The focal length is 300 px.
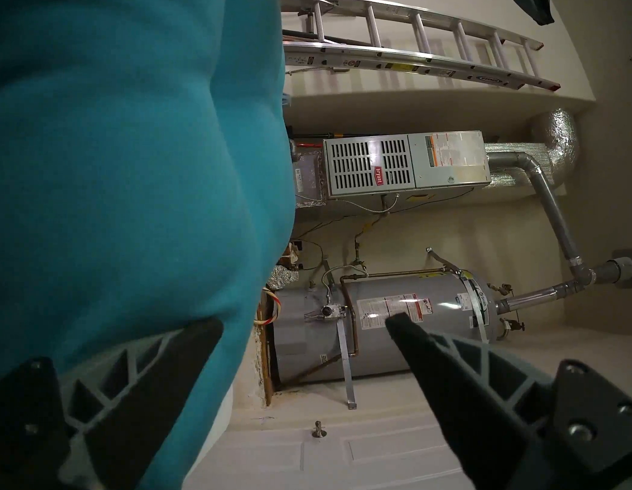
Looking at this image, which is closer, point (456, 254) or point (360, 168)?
point (360, 168)

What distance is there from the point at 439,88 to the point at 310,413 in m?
2.03

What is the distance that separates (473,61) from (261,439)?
2.32 meters

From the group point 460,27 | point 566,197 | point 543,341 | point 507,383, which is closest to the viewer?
point 507,383

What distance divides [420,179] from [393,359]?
1101mm

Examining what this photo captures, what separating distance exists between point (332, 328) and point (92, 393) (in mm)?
1687

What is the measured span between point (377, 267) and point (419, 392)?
0.98m

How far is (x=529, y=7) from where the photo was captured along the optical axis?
26.9 cm

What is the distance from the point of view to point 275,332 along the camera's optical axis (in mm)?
1626

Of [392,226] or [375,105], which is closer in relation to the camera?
[375,105]

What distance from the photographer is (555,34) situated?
1823mm

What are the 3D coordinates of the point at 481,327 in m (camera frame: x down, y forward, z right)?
(0.495, 1.709, 1.006)

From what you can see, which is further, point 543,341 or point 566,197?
point 566,197

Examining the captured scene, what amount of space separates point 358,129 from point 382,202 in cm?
67.5

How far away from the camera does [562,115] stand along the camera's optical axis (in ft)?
6.43

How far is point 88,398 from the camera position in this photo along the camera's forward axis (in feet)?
0.20

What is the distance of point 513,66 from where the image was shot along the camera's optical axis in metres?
1.76

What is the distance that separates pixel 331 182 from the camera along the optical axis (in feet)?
5.47

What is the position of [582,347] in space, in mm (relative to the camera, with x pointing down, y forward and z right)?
(720, 1763, 1888)

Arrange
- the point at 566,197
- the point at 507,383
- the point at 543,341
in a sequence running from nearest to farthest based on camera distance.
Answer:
1. the point at 507,383
2. the point at 543,341
3. the point at 566,197

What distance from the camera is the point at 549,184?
1.78 m

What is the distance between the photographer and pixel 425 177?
1.70 meters

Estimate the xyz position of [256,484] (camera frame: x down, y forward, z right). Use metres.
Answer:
(0.893, 0.973, -0.216)
